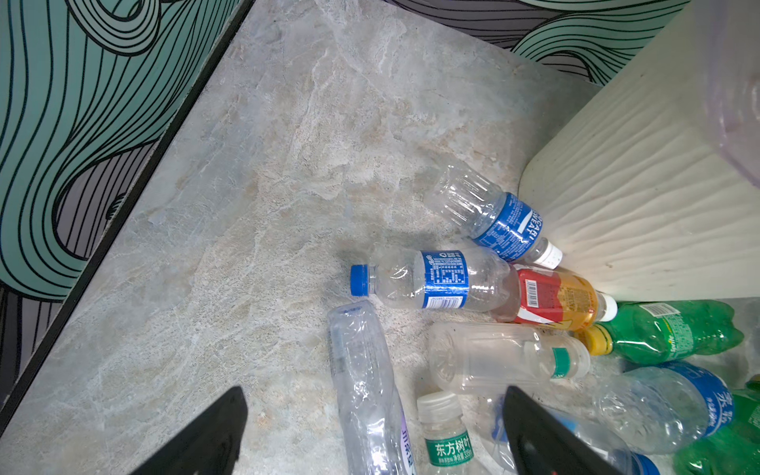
Suppose the camera sits at the origin with axes x right, y down, z forward. Where, in centimeters, is the blue-capped bottle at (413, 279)?

(3.7, 3.2, 25.6)

